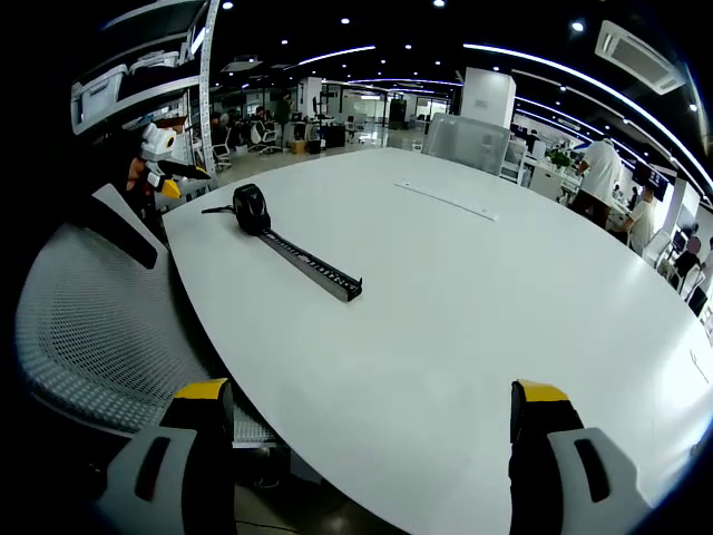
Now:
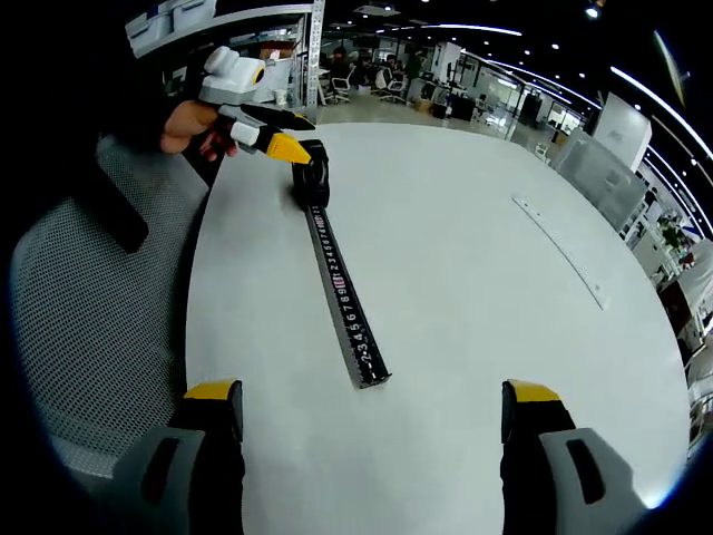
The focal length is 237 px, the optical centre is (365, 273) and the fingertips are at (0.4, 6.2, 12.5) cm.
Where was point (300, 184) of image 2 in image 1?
[245, 219]
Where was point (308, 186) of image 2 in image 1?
[254, 217]
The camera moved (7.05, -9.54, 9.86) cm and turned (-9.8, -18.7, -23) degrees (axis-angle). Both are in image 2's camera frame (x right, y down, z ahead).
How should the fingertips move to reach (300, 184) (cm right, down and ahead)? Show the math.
Same point in image 1: (245, 219)
Lens distortion: too large to triangulate
Estimated depth ≈ 29.2 cm
Right of the camera ≈ -8.7 cm
Down from the camera ≈ -11.9 cm
Offset = (right, down, depth) − fingertips = (-8.7, -11.9, 29.2) − (0.4, 6.2, 12.5) = (-9.1, -18.1, 16.7) cm
Between the fingers? no
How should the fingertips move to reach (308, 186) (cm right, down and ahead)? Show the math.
Same point in image 1: (254, 217)
Lens distortion: too large to triangulate
Estimated depth ≈ 28.5 cm
Right of the camera ≈ -7.4 cm
Down from the camera ≈ -11.2 cm
Offset = (right, down, depth) − fingertips = (-7.4, -11.2, 28.5) − (0.4, 6.2, 12.5) = (-7.8, -17.4, 16.0) cm
Between the fingers? no
